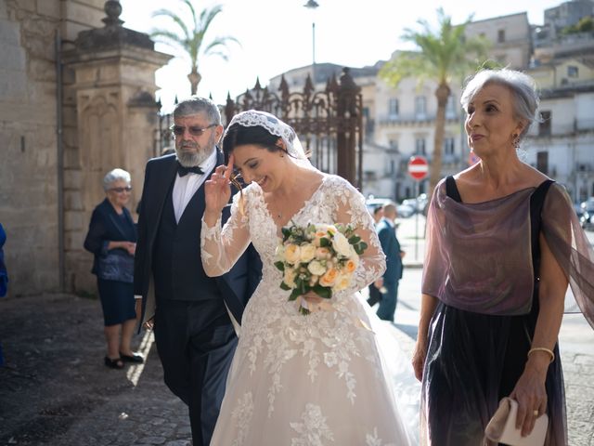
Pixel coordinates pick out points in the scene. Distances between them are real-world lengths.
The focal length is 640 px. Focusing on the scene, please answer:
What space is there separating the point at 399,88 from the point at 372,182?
10.3m

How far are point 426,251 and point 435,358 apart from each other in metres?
0.56

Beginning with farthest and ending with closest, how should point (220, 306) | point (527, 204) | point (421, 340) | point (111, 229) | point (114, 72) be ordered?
point (114, 72) > point (111, 229) > point (220, 306) > point (421, 340) > point (527, 204)

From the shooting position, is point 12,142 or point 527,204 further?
point 12,142

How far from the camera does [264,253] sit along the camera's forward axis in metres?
3.38

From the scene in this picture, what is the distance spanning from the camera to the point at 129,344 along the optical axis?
21.8 ft

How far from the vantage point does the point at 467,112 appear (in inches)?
114

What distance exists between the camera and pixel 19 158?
9.31 m

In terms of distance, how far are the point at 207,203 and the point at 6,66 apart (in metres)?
7.14

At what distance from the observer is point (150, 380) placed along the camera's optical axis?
19.6 feet

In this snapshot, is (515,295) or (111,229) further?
(111,229)

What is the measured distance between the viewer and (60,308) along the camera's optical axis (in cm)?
901

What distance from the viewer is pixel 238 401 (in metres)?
3.15

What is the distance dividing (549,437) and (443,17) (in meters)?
29.6

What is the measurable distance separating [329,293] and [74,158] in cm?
803

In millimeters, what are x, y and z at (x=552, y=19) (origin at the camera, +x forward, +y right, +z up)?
(65812, 26428, 21056)

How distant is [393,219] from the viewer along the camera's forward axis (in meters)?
8.75

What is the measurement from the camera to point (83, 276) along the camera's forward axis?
32.0ft

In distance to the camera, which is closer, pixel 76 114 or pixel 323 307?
pixel 323 307

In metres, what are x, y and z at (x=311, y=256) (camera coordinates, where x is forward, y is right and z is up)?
(2.79, 0.06, -0.15)

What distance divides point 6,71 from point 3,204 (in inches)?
74.9

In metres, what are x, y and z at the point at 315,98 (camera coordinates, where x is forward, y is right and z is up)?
(8.06, 0.23, 1.57)

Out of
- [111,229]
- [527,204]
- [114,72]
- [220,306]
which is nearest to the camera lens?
[527,204]
